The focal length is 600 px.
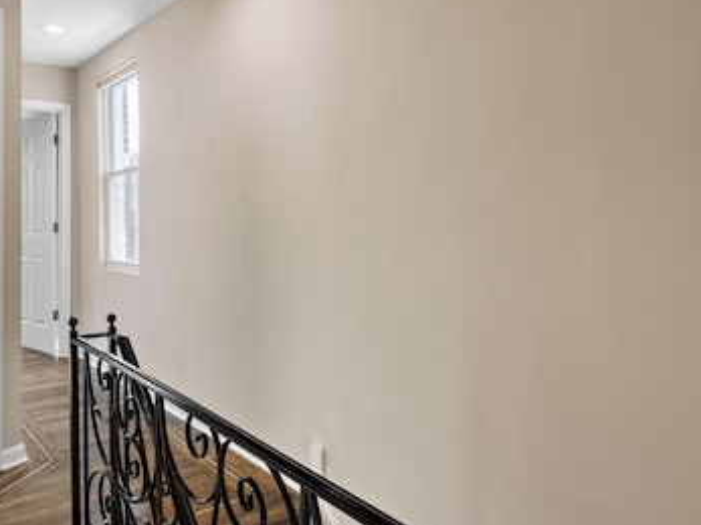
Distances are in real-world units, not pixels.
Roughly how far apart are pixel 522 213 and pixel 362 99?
0.75 meters

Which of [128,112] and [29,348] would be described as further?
[29,348]

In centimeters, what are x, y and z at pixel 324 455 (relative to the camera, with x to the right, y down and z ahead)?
(-12, 75, 246)

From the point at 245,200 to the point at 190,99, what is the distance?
0.78 m

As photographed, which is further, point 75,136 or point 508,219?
point 75,136

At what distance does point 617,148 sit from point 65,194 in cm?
424

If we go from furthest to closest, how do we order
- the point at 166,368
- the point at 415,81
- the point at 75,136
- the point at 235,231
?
1. the point at 75,136
2. the point at 166,368
3. the point at 235,231
4. the point at 415,81

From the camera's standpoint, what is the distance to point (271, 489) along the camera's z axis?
105 inches

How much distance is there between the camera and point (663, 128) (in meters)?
1.48

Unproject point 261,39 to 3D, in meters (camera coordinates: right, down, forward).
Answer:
(-0.41, -1.01, 2.63)

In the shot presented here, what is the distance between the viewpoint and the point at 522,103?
174 centimetres

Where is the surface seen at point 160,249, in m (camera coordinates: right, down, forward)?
(-1.13, -0.08, 3.45)

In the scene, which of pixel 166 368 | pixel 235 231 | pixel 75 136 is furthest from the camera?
pixel 75 136

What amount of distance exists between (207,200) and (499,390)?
179cm

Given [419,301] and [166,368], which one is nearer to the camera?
[419,301]

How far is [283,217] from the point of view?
8.44ft

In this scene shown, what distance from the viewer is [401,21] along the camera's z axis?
2033 millimetres

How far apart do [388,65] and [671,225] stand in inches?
40.0

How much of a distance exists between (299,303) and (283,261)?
200 millimetres

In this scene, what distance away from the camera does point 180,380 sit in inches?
132

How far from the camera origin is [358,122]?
221cm

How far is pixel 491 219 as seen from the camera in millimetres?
1831

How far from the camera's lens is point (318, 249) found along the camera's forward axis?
7.95 feet
